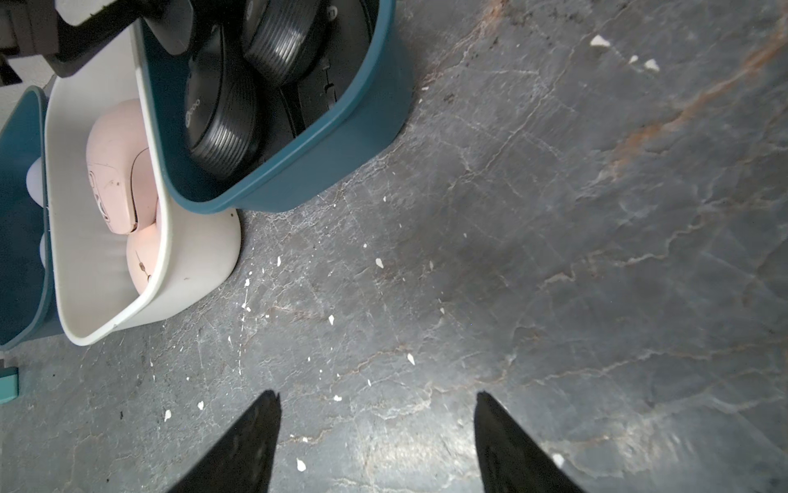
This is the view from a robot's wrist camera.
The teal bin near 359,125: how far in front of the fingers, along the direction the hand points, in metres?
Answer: Close to 0.081 m.
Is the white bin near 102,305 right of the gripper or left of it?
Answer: Pretty sure it's left.
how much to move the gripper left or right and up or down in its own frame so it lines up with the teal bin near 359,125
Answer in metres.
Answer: It's 0.011 m left and 0.077 m up in the gripper's frame.
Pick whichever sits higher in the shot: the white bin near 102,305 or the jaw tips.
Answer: The white bin near 102,305 is higher in the shot.
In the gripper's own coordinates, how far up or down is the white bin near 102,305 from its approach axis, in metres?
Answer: Move 0.062 m down.
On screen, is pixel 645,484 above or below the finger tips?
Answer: Pixel 645,484 appears below the finger tips in the image.
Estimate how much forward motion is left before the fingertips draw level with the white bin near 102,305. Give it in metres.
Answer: Estimated 0.129 m.
